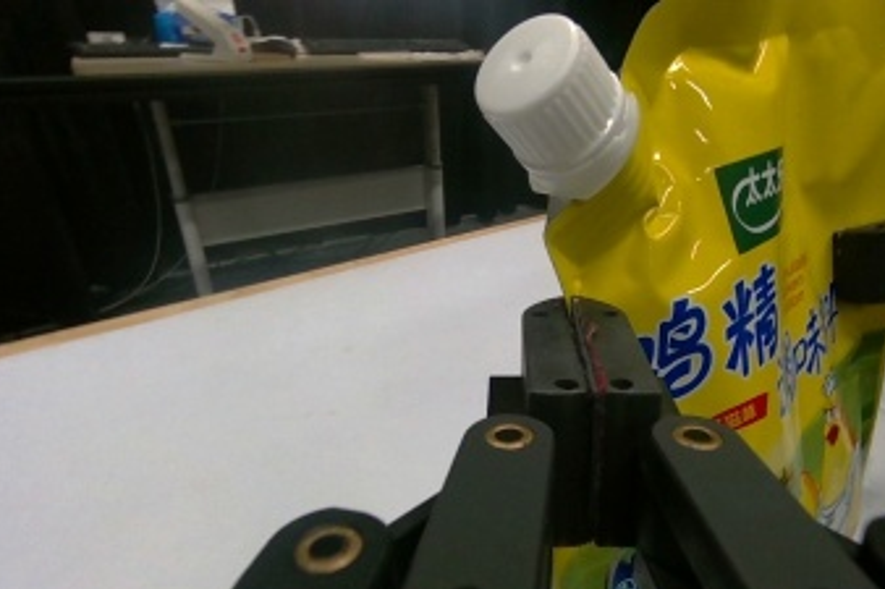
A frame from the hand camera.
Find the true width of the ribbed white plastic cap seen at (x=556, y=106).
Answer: 2.1 cm
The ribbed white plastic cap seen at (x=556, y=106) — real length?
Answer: 3.2 cm
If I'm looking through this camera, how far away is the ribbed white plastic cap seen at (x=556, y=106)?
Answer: 9.3 cm
